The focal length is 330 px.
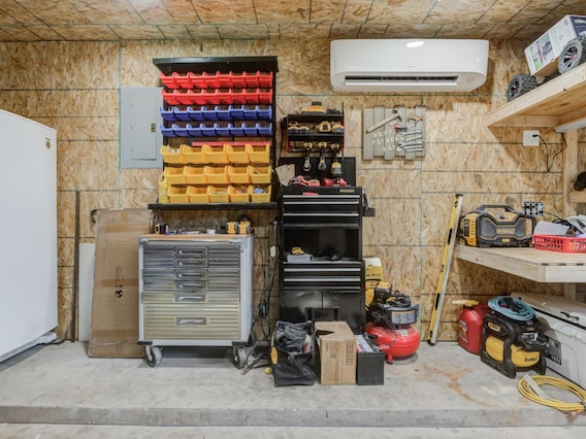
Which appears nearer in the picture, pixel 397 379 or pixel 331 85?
pixel 397 379

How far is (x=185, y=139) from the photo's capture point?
10.4 feet

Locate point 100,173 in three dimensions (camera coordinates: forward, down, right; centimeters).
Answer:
(320, -45, -189)

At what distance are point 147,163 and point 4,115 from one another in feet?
3.50

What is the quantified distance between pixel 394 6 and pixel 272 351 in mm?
2833

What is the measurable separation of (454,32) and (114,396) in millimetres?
4040

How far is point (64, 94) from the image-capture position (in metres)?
3.19

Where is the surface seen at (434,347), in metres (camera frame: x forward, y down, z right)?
(3.03, 1.19, 1.32)

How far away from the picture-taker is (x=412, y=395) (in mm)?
2211

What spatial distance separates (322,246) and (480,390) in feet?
5.28

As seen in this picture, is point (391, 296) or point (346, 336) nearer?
point (346, 336)

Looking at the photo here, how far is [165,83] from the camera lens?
297 centimetres

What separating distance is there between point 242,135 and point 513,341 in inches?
109

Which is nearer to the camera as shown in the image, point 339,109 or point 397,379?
point 397,379

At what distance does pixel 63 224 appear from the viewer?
3.21m

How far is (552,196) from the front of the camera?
3171 mm

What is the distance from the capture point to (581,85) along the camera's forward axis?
7.22 ft

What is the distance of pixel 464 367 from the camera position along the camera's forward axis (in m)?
2.62

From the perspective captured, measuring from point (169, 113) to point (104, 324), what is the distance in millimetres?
1924

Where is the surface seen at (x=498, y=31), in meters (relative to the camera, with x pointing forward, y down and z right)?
(2.98, -1.71, 1.87)

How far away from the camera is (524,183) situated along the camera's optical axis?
317cm
